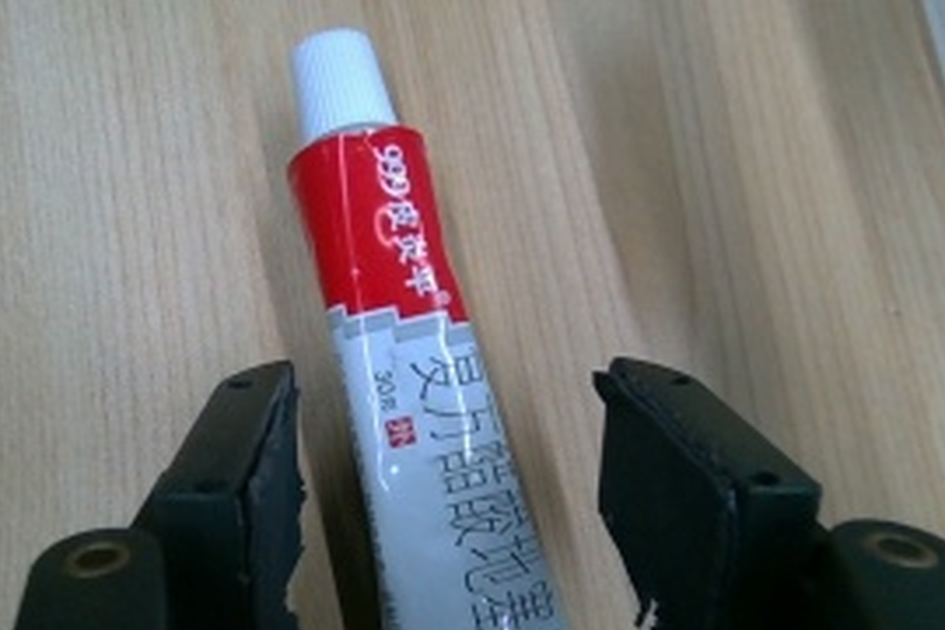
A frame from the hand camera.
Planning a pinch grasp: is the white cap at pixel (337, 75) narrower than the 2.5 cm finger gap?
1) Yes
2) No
1
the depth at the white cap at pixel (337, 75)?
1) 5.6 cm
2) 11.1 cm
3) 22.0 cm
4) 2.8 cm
2
